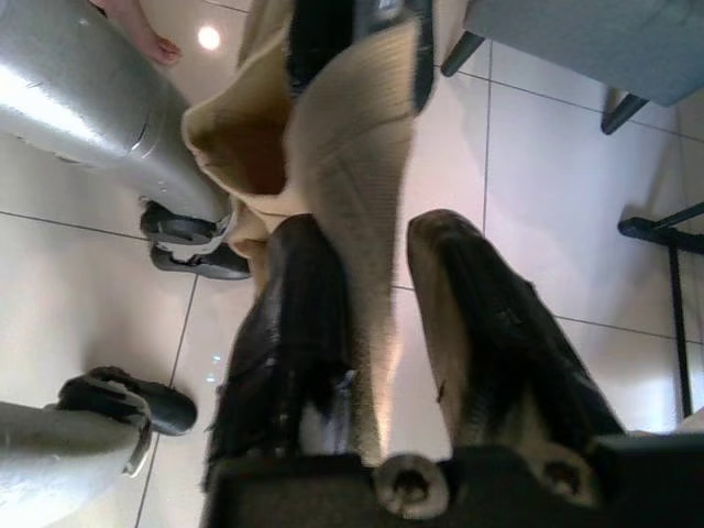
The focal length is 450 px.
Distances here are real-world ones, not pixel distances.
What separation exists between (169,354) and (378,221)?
0.702 meters

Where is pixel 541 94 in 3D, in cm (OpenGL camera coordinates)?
(44.9, 38.2, -103.5)

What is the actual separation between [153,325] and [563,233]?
32.02 inches

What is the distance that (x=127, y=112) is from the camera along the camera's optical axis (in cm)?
25.7

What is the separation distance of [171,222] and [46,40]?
22.6 cm

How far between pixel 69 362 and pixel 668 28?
1.183 metres

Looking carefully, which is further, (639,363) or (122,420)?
(639,363)

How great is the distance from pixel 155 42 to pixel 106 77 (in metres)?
0.685

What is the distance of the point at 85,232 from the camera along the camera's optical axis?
2.376ft

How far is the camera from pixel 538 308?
0.070 metres

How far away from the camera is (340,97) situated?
2.91 inches

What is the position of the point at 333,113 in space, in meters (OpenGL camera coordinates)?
(-0.003, 0.024, -0.075)

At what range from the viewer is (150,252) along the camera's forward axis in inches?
28.75

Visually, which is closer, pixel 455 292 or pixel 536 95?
pixel 455 292

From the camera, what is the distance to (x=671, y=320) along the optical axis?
2.995ft

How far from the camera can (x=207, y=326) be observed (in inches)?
28.32

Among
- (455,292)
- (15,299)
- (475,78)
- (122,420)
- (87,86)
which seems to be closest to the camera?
(455,292)

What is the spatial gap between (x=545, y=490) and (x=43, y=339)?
2.602ft

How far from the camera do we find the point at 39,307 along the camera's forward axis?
0.679 metres

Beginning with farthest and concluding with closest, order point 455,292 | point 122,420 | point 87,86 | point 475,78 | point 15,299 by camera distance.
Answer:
point 475,78
point 15,299
point 122,420
point 87,86
point 455,292

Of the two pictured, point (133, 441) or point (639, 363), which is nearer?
point (133, 441)

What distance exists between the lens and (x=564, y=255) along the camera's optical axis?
91.6 cm

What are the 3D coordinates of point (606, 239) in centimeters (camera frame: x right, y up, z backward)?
(54.7, 3.7, -94.0)
